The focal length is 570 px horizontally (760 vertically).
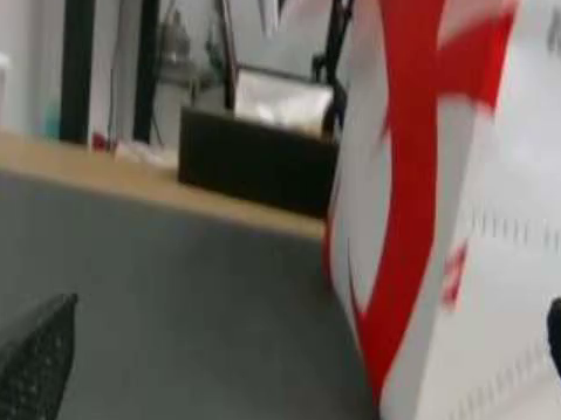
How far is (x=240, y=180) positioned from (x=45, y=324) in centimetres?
61.6

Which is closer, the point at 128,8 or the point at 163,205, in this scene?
the point at 163,205

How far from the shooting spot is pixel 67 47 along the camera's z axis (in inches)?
37.81

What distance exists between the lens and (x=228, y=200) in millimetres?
695

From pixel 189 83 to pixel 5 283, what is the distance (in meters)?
1.559

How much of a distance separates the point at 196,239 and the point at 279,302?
0.132 meters

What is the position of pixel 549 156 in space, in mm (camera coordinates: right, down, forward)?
(108, -16, 234)

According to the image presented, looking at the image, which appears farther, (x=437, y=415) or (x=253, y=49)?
(x=253, y=49)

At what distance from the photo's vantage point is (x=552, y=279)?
0.241m

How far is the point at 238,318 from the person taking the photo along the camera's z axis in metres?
0.388

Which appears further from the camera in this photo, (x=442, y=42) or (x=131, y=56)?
(x=131, y=56)

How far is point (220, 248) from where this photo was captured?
52.3 centimetres

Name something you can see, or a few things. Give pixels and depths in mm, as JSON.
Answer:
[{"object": "bag", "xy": [518, 156], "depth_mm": 232}]

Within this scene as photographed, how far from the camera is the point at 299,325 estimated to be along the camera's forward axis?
1.297ft

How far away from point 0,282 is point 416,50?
276 mm

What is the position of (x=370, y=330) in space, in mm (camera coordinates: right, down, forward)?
(48, 50, 308)

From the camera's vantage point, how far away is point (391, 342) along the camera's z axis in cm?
28.0

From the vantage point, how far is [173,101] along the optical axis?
1.866 m
